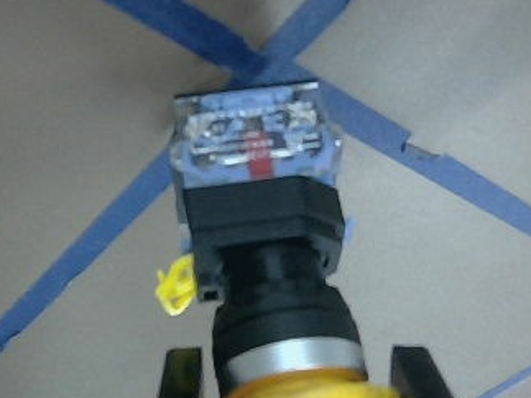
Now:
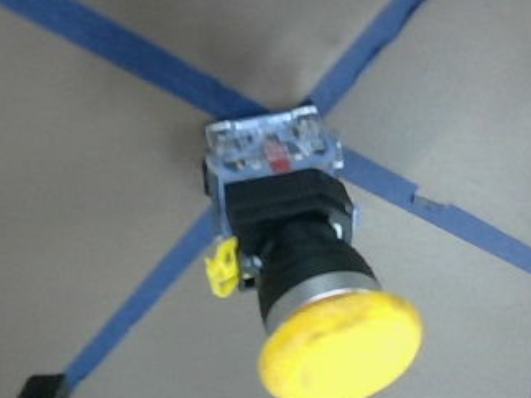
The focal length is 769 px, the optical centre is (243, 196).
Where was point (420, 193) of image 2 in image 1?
[412, 141]
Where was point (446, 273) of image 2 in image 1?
[433, 231]
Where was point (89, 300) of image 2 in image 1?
[23, 250]
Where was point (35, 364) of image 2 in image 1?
out of view
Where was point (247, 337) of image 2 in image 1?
hidden
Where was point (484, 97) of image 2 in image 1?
[497, 32]
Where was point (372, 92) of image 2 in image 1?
[366, 20]
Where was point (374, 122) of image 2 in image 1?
[365, 56]
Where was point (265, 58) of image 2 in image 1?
out of view
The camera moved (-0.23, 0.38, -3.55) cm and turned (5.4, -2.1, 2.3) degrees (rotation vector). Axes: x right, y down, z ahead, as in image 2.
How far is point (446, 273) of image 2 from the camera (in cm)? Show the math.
Same point in image 1: (433, 231)
Lens distortion: small
Corrected for the turn = (433, 231) rotated by (-5.4, 2.1, -2.3) degrees = (468, 296)
Disparity in y = 296 - 273 = 23 px
Pixels from centre = 296 - 196 = 100 px
Depth = (focal length · move down - pixels from centre · move ahead) / disparity = (769 · 0.38 - 100 · (-3.55)) / 23 = (292.22 - (-355)) / 23 = 647.22 / 23 = 28.1 cm
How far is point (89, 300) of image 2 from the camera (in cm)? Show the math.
Same point in image 1: (23, 250)
Lens distortion: small
Corrected for the turn = (23, 250) rotated by (-5.4, 2.1, -2.3) degrees = (55, 331)
Disparity in x = 55 - 89 = -34 px
Pixels from centre = 55 - 243 = -188 px
Depth = (focal length · move right - pixels from centre · move ahead) / disparity = (769 · (-0.23) - (-188) · (-3.55)) / (-34) = (-176.87 - 667.4) / (-34) = -844.27 / (-34) = 24.8 cm
